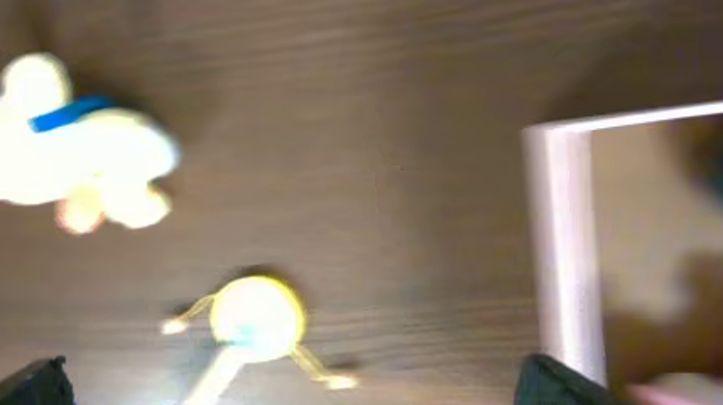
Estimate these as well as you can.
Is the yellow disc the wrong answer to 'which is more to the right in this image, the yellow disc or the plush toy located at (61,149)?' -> no
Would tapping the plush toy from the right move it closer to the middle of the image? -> no
